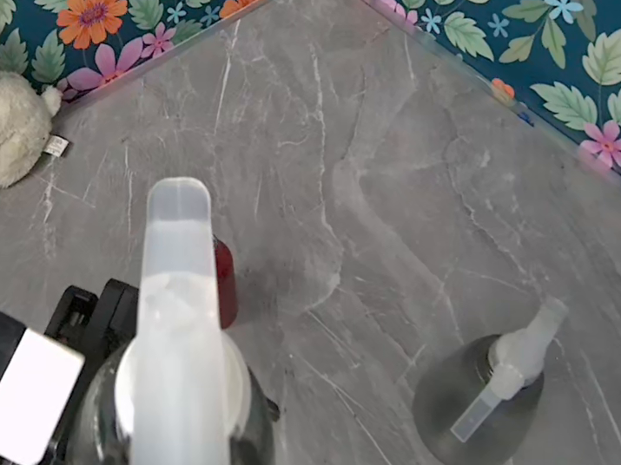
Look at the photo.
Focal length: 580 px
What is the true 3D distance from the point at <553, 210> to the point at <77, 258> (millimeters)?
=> 515 mm
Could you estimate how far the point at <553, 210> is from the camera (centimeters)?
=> 71.2 cm
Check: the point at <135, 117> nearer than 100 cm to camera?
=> Yes
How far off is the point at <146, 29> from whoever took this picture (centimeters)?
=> 79.8 cm
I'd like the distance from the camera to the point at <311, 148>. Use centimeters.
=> 72.7 cm
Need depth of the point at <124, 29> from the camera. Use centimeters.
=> 77.0 cm
